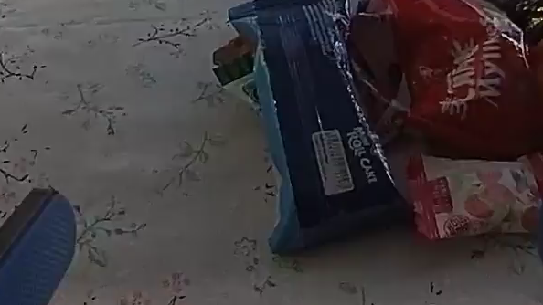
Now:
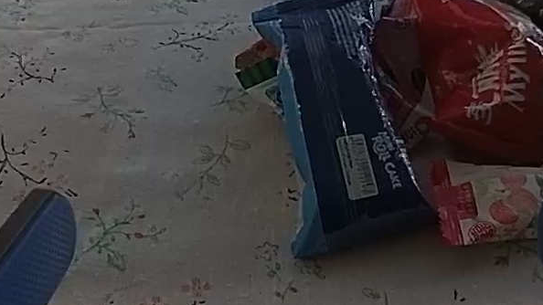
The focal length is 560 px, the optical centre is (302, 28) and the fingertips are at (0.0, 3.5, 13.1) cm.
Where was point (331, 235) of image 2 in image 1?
[308, 230]
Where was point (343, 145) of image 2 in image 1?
[318, 141]
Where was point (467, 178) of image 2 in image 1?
[443, 173]
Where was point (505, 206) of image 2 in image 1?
[480, 201]
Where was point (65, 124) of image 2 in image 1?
[46, 122]
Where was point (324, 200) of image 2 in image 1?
[301, 195]
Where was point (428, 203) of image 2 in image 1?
[403, 197]
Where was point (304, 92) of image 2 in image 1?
[281, 88]
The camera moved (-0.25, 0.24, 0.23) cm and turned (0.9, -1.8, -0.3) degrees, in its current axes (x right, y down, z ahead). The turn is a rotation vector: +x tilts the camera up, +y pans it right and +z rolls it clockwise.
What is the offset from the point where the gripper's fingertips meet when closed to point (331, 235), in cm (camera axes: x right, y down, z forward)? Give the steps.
Same point in image 1: (308, 230)
Lens distortion: small
Corrected for the turn = (308, 230) rotated by (-0.9, 1.8, 0.3) degrees = (325, 240)
Parallax in x = 325 - 331 = -6 px, too small to triangulate
Depth: about 19.5 cm
Right of the camera: about 1.0 cm
Down from the camera: about 7.6 cm
From the fingertips = (right, down, depth) - fingertips = (1.0, 7.6, 19.5) - (0.0, 3.5, 13.1) = (1.0, 4.1, 6.4) cm
Between the fingers? no
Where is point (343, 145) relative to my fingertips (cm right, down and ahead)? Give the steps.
Same point in image 1: (318, 141)
Lens distortion: small
Corrected for the turn = (318, 141) rotated by (-0.9, 1.8, 0.3) degrees = (335, 150)
Parallax in x = 335 - 343 = -8 px, too small to triangulate
Depth: about 20.7 cm
Right of the camera = (x - centre x) * depth / focal length = (343 - 302) * 20.7 / 560 = 1.5 cm
Down from the camera = (y - centre y) * depth / focal length = (145 - 28) * 20.7 / 560 = 4.3 cm
From the fingertips = (right, down, depth) - fingertips = (1.5, 4.3, 20.7) - (0.0, 3.5, 13.1) = (1.5, 0.8, 7.6) cm
Between the fingers? no
